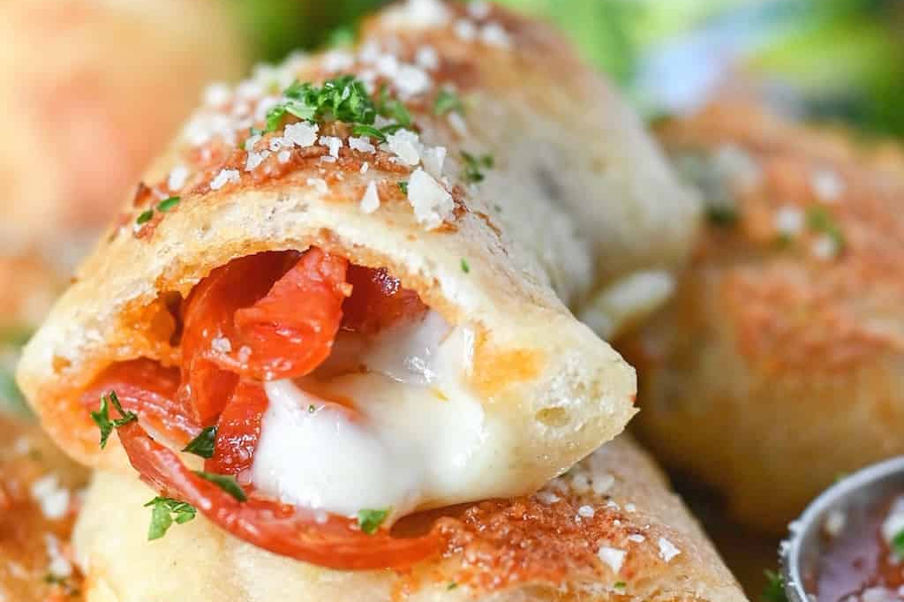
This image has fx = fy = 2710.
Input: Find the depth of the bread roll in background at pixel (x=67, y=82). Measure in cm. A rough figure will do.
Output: That's 37 cm.
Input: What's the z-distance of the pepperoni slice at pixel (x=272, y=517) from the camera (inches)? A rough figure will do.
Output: Approximately 9 in.
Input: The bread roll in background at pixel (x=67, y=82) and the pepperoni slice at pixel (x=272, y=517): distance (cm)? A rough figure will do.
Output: About 16 cm apart.
